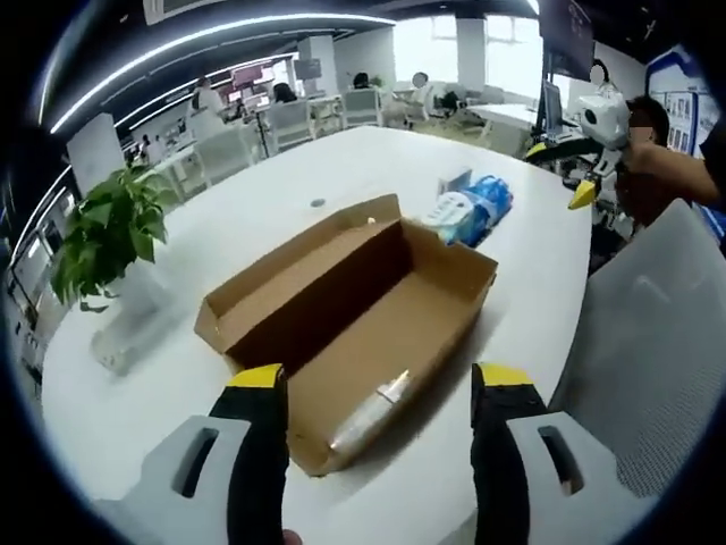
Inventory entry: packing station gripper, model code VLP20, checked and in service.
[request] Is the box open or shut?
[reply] Open
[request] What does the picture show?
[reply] A gripper with yellow-tipped jaws faces a brown box on a white table in an office, with a plant and a blue and white packet nearby.
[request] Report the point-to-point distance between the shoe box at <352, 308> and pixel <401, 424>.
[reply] 16.8 centimeters
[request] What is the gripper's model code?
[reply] The gripper's model code is VLP20.
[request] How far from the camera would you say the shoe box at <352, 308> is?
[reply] 32.8 centimeters
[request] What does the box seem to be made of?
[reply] It seems to be made of brown cardboard.
